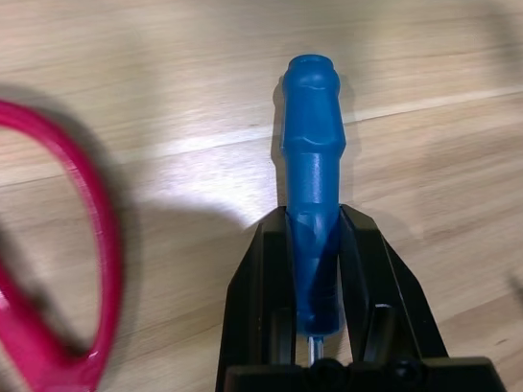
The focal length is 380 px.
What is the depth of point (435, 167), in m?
0.162
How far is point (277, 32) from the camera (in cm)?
14.5
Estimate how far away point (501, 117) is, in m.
0.171
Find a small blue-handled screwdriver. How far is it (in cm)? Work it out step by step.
Pixel: (314, 160)
Edge pixels: (314, 55), (314, 337)
Size in pixels = 337 - 55 = 282 px
True size ≈ 9.2 cm
Depth = focal length * true size / size in pixels = 380 * 9.2 / 282 = 12.4 cm
